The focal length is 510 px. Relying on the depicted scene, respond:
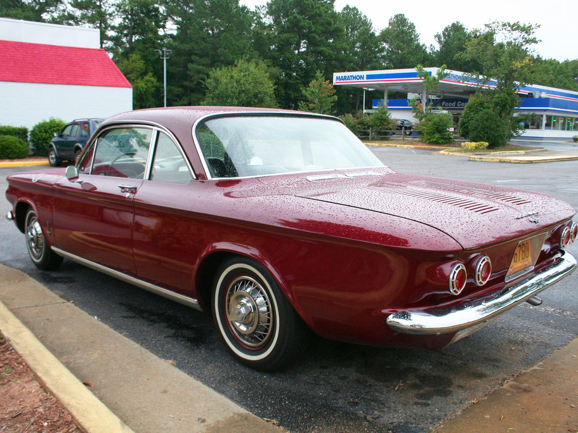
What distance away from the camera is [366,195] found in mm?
2894

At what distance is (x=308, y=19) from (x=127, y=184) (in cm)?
6948

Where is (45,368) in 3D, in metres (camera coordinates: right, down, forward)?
(-1.36, 0.85, 2.87)

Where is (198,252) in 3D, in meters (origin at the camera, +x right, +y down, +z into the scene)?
(-0.56, 0.22, 3.20)

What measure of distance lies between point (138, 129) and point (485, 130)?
2860 centimetres

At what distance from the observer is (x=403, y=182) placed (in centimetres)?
349

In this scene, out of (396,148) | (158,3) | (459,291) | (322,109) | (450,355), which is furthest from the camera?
(158,3)

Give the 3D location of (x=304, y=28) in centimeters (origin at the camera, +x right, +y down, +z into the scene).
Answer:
(201, -2491, 6794)

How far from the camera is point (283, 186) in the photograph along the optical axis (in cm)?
320

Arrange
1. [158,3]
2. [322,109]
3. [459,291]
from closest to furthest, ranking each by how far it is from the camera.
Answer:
[459,291] → [322,109] → [158,3]

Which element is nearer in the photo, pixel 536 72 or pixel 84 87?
pixel 84 87

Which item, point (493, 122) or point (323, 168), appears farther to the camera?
point (493, 122)

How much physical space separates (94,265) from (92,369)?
1309 millimetres

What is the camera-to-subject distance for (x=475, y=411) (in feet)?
8.67

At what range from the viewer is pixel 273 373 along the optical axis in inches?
120

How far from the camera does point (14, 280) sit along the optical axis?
187 inches

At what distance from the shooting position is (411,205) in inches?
104

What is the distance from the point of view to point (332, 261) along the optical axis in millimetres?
2526

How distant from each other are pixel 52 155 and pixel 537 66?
101ft

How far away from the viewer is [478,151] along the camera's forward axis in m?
27.8

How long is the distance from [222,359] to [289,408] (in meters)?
0.74

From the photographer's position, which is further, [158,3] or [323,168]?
[158,3]

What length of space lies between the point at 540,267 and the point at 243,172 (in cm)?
196
